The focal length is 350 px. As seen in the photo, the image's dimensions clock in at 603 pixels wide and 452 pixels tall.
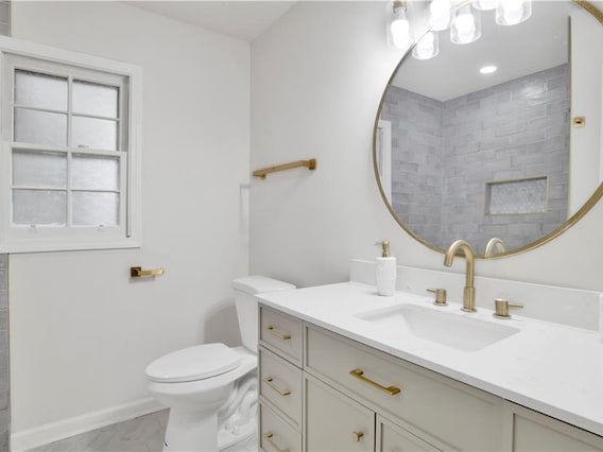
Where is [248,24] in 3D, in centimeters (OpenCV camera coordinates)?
(-35, -135, 238)

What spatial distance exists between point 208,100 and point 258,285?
1351 mm

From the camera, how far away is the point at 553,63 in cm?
106

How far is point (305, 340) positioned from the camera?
1.16 m

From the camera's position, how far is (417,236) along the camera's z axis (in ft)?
4.73

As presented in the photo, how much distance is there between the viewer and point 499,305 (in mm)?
1089

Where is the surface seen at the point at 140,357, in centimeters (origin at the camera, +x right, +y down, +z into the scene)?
(-100, 82, 222)

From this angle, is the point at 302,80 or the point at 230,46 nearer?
the point at 302,80

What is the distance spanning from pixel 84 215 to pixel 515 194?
219 centimetres

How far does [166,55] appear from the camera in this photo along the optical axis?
229 centimetres

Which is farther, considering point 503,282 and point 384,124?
point 384,124

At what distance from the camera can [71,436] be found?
1.98 meters

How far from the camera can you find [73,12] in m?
2.00

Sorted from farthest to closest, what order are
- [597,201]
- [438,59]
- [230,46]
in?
[230,46] → [438,59] → [597,201]

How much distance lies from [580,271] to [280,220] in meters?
1.60

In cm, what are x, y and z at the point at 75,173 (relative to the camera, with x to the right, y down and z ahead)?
(-131, -31, 208)

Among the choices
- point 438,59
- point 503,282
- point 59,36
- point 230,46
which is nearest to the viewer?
point 503,282

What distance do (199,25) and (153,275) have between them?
1679mm

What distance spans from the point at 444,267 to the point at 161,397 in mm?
1330

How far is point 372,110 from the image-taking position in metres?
1.65

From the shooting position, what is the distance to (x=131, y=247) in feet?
7.16

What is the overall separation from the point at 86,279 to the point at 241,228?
1.01 metres
